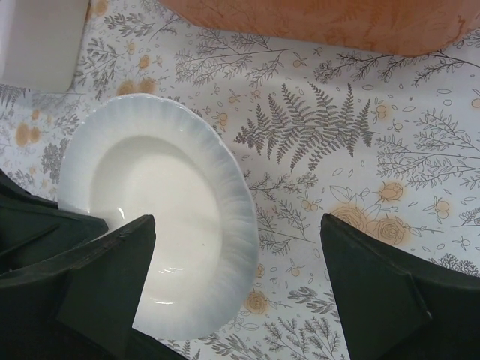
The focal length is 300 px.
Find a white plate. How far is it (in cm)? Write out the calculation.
Pixel: (142, 157)
Endpoints: (100, 108), (231, 317)
Apparent span = sqrt((231 - 100)**2 + (317 - 108)**2) = 247 px
Physical span ~ 17.6 cm
Distance from the camera = focal length * physical span / apparent span = 300 * 17.6 / 247 = 21.4 cm
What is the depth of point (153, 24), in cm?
42.6
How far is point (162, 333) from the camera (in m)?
0.214
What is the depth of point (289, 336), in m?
0.334
